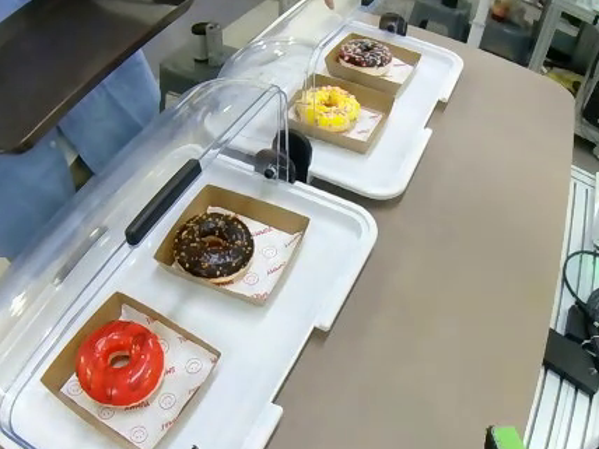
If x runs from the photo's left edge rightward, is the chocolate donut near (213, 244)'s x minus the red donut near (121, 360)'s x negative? no
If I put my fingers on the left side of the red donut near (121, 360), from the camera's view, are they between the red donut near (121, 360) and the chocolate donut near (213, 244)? no
